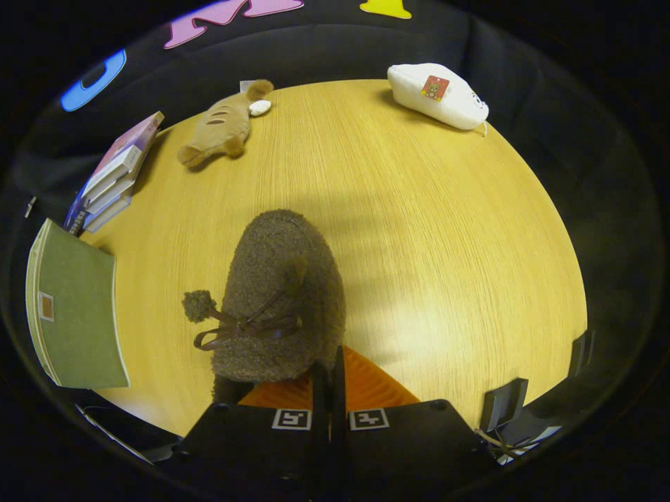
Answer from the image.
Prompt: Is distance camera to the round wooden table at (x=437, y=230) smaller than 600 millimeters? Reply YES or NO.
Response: YES

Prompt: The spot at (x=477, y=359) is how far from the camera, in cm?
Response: 18.2 centimeters

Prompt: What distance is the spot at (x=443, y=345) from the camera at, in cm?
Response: 19.3 centimeters

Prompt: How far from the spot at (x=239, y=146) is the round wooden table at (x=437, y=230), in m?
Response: 0.317 meters

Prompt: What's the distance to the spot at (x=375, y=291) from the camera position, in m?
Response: 0.222 meters

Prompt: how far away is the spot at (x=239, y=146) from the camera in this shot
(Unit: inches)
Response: 11.9 inches

